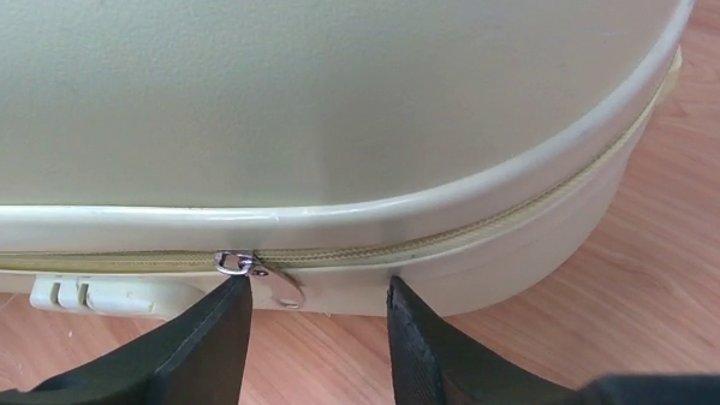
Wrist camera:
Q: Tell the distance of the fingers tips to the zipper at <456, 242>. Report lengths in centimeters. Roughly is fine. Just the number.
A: 4
